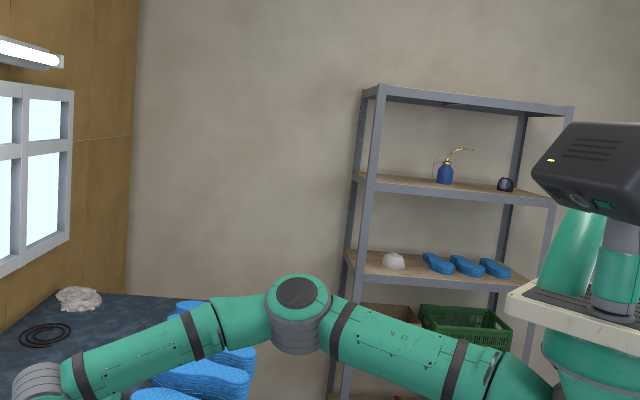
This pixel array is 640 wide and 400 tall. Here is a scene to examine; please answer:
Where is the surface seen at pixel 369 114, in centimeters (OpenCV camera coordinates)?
(26.0, -44.9, 264.6)

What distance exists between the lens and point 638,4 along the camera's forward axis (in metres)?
2.671

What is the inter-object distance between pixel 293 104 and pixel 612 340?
220.2 centimetres

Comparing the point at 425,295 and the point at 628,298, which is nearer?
the point at 628,298

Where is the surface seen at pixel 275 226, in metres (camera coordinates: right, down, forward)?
(-0.238, 0.142, 2.699)

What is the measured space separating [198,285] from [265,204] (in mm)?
571

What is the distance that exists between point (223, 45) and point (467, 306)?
1.942 metres

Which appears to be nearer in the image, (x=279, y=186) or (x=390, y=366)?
(x=390, y=366)

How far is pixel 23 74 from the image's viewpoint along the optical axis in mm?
1426

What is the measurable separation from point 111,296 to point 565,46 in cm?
251.1

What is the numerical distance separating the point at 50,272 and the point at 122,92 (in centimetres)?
96.0

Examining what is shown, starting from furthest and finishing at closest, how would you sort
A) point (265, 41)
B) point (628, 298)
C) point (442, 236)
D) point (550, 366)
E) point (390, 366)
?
point (550, 366)
point (442, 236)
point (265, 41)
point (390, 366)
point (628, 298)

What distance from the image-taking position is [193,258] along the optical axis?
2.690 meters

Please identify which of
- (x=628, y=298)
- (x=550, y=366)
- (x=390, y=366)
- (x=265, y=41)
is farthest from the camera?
(x=550, y=366)

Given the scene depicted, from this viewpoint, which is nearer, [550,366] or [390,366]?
[390,366]

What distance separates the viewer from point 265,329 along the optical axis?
0.788 m

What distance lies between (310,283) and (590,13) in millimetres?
2604

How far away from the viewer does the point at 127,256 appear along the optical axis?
2.659m

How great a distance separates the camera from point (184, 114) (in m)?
2.569

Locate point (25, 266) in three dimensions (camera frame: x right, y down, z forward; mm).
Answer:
(-904, 204, 1547)

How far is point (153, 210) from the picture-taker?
8.635ft

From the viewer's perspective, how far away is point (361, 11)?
256.0 cm

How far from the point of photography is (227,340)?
0.769m
